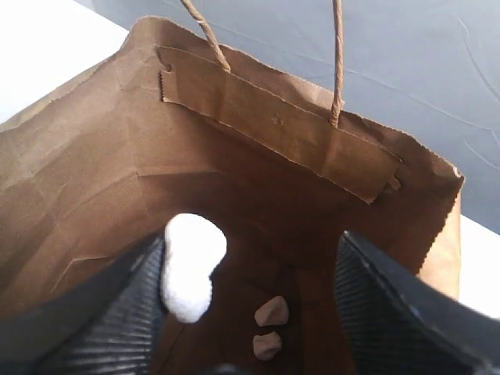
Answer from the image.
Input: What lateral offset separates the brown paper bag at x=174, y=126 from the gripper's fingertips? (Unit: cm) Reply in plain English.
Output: The lateral shift required before the jaws line up with the brown paper bag at x=174, y=126 is 5.5 cm left.
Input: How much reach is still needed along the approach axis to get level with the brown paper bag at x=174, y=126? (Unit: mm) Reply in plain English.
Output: Counting only the direction the gripper points, the brown paper bag at x=174, y=126 is ahead of the jaw tips by 177 mm.
